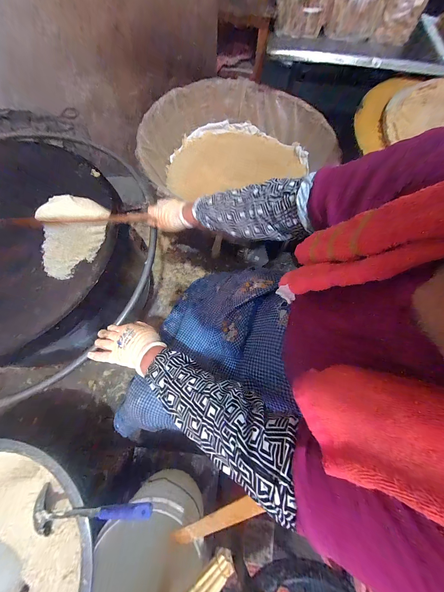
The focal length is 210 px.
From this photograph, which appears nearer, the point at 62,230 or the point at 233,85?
the point at 62,230

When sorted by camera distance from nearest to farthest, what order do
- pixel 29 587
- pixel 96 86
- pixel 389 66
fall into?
pixel 29 587 → pixel 389 66 → pixel 96 86

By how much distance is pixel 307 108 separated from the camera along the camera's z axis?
0.861 meters

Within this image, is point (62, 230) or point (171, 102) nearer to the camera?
point (62, 230)

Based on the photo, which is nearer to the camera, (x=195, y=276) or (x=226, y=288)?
(x=226, y=288)

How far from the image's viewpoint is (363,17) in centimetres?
72.5

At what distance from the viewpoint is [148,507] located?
408 millimetres

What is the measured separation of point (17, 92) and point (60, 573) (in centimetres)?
171.8

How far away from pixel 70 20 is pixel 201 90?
0.490 metres

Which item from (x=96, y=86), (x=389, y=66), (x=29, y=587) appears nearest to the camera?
(x=29, y=587)

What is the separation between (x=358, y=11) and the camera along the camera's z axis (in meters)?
0.723

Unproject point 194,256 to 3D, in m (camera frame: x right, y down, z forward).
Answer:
(-0.148, -0.212, 1.103)

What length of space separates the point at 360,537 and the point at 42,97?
5.405ft

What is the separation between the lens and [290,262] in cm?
105.2

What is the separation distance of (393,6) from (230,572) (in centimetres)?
165.8

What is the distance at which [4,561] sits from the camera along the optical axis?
455mm

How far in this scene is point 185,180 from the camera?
92.2 cm

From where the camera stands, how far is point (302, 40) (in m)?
0.778

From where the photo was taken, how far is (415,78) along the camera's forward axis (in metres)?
0.779

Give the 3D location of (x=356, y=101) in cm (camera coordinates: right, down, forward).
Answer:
(59.2, -85.4, 91.0)

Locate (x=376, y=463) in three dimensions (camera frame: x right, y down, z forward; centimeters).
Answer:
(10.7, 11.6, 14.3)

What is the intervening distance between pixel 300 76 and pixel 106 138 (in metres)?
0.900

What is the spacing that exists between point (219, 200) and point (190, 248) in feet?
2.306
